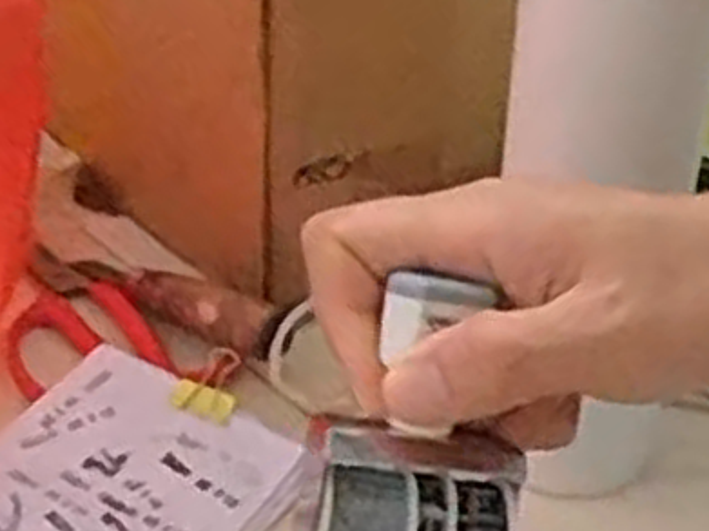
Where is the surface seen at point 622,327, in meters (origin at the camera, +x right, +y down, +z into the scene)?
(0.056, 0.013, 0.273)

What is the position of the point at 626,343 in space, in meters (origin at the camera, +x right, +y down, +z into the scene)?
(0.058, 0.016, 0.275)

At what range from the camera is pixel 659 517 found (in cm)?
47.7

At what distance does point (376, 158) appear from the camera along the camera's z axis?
0.555 meters

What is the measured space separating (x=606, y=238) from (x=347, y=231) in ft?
0.195

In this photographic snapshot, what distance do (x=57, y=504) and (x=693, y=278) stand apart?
28.3 cm

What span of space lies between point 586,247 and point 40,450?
292 mm

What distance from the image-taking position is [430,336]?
0.920ft

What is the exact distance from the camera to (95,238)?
683 millimetres

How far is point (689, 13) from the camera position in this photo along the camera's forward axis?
0.417 m

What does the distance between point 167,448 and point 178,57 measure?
0.170 m

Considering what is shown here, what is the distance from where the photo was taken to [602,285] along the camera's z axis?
27.7cm

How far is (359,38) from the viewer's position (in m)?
0.539

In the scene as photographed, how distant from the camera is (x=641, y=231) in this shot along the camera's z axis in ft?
0.930

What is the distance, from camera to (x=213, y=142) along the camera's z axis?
585 mm

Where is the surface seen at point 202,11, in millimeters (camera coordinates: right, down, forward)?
(-62, -105, 546)
